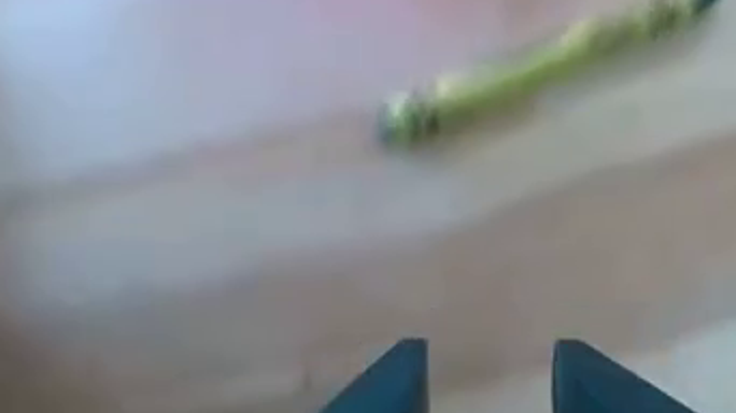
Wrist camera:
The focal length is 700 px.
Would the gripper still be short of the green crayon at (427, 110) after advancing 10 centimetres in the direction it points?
No.
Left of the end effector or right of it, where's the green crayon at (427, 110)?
Left.
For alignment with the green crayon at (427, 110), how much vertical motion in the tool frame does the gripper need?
3.2 centimetres up.
